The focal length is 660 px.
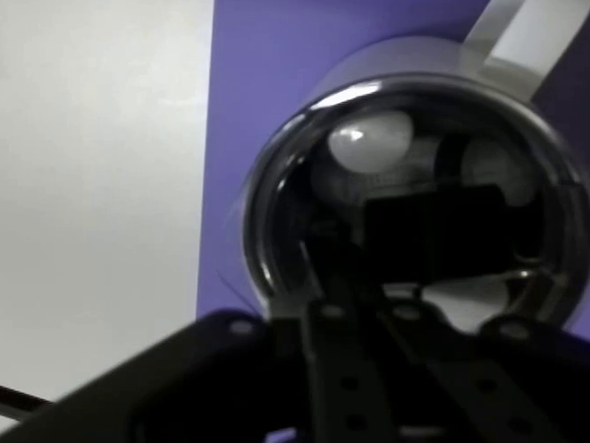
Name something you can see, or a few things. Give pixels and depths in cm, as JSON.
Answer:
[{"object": "lid", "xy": [444, 172], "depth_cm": 18.2}]

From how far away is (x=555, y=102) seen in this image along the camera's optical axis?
0.799ft

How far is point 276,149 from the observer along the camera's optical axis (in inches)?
6.63

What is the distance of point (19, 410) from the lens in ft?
1.160

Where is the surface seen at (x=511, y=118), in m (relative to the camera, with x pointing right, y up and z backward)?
(0.050, 0.024, -0.161)

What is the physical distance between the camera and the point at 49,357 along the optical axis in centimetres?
33.3

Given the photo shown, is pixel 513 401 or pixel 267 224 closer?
pixel 513 401

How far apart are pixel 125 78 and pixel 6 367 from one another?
0.177 m

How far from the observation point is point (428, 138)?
0.178 m

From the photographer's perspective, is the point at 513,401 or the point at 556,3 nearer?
the point at 513,401

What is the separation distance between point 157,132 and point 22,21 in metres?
0.075

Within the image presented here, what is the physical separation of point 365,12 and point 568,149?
109 millimetres

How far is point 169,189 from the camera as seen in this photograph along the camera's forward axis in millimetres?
287

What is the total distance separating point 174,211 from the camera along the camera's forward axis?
0.952 ft

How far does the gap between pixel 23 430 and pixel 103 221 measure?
217 mm

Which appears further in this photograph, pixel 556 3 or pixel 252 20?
pixel 252 20

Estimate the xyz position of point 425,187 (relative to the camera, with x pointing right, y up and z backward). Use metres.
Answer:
(0.033, 0.009, -0.176)

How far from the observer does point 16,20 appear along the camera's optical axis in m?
0.270
